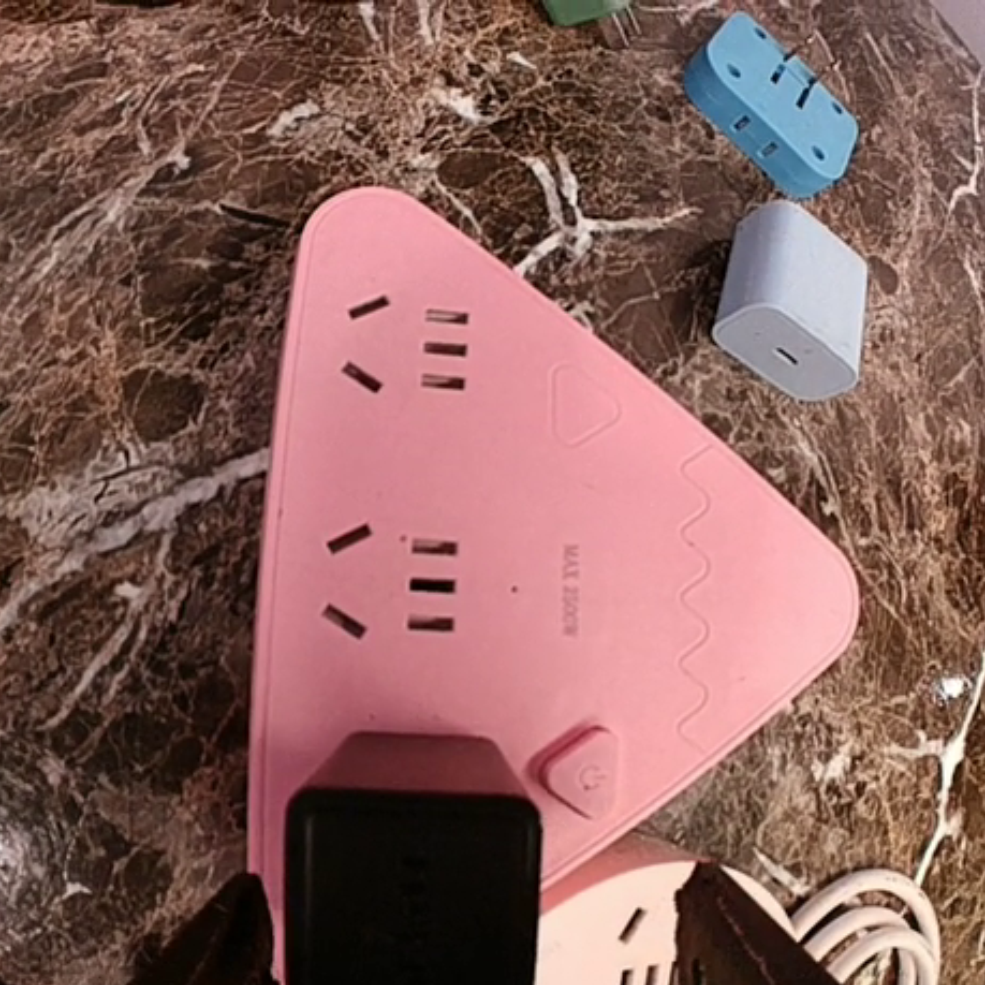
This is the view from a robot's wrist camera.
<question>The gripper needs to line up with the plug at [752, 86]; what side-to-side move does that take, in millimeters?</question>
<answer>right 93</answer>
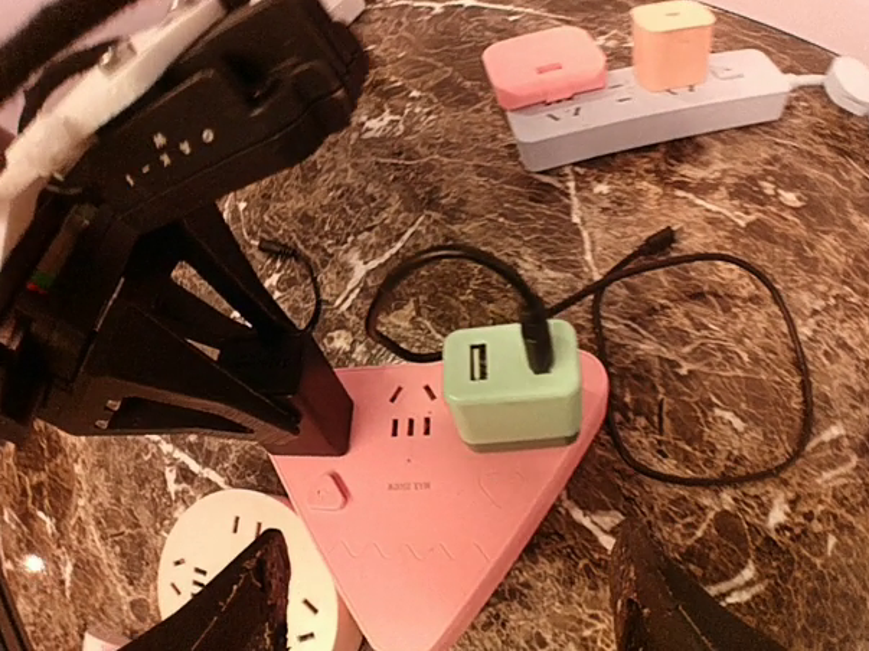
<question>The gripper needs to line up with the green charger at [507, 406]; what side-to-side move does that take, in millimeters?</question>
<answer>right 16</answer>
